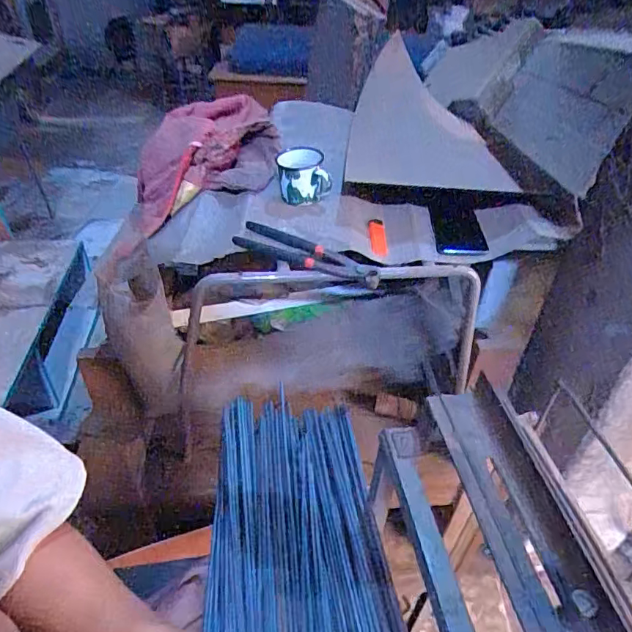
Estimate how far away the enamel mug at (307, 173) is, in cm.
78.9
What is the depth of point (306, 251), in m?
0.693
